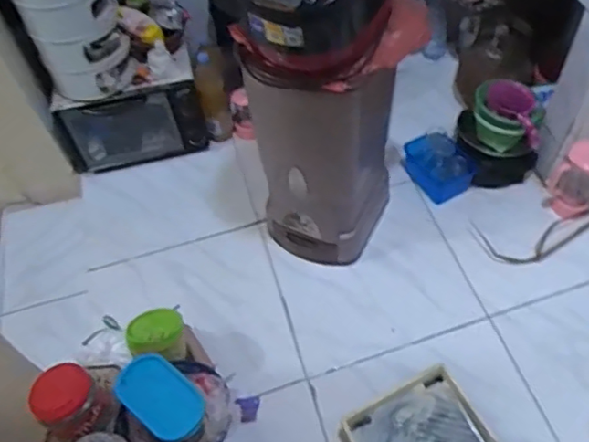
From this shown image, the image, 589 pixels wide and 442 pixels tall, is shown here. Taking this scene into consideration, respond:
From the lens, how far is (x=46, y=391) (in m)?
1.013

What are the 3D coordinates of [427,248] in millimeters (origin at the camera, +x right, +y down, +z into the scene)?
(389, 80, 1656)

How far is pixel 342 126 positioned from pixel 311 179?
0.687 ft

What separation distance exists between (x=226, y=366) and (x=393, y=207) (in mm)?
657

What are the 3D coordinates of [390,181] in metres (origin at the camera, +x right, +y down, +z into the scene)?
(0.296, -0.123, 1.748)

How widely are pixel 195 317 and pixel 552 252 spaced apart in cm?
101.7

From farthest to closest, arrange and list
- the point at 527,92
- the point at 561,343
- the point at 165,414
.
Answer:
the point at 527,92, the point at 561,343, the point at 165,414

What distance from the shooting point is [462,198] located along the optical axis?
5.635 feet

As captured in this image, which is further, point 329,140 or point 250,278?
point 250,278

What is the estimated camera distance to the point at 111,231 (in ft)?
5.889

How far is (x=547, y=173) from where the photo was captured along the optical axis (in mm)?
1665

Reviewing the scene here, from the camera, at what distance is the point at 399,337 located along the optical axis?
1510 mm

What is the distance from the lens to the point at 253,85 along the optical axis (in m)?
1.214

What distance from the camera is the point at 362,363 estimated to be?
4.853 feet

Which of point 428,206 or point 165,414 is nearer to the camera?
point 165,414

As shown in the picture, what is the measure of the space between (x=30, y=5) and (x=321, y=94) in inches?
30.47

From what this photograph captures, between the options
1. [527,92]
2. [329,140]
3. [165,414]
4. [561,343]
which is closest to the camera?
[165,414]

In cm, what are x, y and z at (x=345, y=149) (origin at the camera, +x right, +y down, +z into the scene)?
(12.0, -16.8, 133.0)

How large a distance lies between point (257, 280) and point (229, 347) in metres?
0.212

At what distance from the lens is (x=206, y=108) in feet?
5.945

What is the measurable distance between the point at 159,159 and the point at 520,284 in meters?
1.196

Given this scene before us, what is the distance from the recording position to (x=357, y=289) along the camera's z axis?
1602 mm
